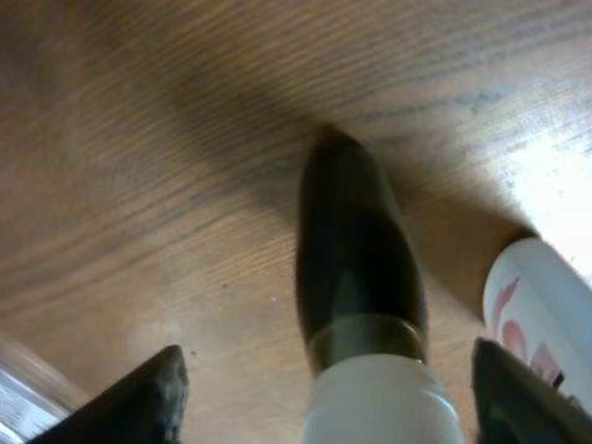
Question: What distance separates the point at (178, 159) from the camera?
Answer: 6.2 inches

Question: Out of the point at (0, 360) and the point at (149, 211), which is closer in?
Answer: the point at (149, 211)

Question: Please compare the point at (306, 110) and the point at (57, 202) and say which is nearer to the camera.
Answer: the point at (306, 110)

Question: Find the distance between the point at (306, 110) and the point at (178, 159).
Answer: 2.1 inches

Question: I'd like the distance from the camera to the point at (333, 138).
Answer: 5.9 inches

